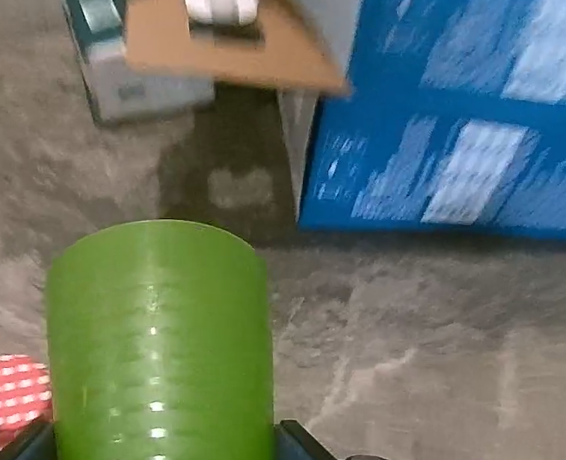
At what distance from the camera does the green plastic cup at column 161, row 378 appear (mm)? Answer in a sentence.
The scene depth at the green plastic cup at column 161, row 378 is 113 mm.

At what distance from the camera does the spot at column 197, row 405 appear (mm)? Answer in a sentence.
The scene depth at the spot at column 197, row 405 is 113 mm.

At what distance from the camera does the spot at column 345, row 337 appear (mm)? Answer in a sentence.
The scene depth at the spot at column 345, row 337 is 285 mm.

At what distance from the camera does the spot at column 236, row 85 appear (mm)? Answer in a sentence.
The scene depth at the spot at column 236, row 85 is 402 mm.

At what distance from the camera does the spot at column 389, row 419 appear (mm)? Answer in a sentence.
The scene depth at the spot at column 389, row 419 is 260 mm.

